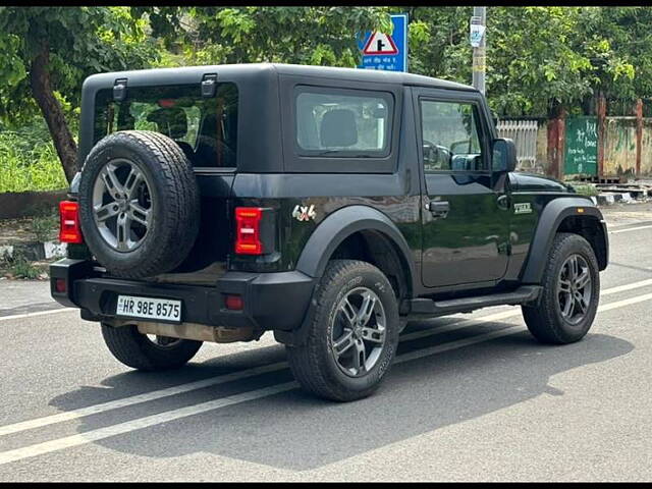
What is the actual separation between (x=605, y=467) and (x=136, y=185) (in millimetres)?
2853

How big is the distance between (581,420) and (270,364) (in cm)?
231

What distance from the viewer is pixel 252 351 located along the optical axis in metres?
7.87

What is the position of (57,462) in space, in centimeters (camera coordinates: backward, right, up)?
(-519, -125, -101)

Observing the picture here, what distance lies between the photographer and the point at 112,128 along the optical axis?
698 cm

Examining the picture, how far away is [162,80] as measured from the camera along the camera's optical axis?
662 cm

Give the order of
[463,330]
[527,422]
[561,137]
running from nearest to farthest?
[527,422]
[463,330]
[561,137]

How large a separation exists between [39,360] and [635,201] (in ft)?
60.8

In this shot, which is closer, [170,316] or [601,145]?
[170,316]

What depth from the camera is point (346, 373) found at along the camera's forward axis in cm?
634

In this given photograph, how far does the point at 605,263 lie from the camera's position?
8680 millimetres

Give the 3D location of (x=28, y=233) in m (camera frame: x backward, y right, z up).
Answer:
(-14.09, -3.76, 0.14)

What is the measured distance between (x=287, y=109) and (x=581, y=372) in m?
2.61

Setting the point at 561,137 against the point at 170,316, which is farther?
the point at 561,137

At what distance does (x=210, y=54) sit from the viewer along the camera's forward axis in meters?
18.3

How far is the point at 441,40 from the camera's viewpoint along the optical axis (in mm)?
22859

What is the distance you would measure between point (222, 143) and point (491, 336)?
3132mm

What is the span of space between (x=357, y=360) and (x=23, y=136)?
19.5 metres

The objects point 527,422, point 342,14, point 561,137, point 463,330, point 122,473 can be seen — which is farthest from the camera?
point 561,137

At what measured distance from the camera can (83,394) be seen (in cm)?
658

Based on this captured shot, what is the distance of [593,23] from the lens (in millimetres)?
25828

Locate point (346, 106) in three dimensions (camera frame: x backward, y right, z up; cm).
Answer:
(-664, 12, 82)
